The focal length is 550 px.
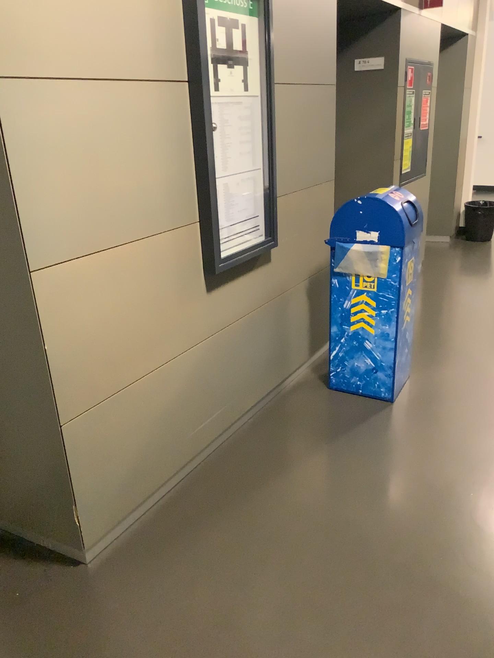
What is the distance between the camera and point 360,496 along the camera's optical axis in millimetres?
2223

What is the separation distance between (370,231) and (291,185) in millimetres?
477

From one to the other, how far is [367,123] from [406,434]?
2.47 meters

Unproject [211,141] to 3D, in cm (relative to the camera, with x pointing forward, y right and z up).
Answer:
(214, -14, 71)

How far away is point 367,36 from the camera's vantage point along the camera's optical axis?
3.86m

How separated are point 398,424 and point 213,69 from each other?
1831 millimetres

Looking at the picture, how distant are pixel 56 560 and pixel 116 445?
465 mm

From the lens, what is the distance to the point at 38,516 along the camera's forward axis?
1.98m

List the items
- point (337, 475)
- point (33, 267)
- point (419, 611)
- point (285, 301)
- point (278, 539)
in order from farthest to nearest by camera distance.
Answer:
point (285, 301), point (337, 475), point (278, 539), point (419, 611), point (33, 267)

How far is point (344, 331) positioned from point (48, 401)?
5.43 ft

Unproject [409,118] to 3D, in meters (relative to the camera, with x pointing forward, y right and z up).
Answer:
(4.41, 1.32, 1.64)

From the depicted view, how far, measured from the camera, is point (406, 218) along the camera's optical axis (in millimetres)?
2766

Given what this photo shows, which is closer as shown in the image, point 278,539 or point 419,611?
point 419,611

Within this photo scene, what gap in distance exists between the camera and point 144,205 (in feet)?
6.27

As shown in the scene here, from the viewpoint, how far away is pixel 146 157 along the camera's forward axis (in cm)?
188

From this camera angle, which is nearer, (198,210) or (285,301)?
(198,210)

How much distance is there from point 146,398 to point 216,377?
1.59 feet

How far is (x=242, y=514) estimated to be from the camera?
2156 millimetres

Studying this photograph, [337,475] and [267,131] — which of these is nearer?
[337,475]

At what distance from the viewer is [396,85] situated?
3941 millimetres

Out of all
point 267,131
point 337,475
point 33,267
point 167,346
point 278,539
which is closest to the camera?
point 33,267

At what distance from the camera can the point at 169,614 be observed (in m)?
1.73

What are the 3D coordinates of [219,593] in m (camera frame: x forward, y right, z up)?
(1.80, -0.09, -0.90)
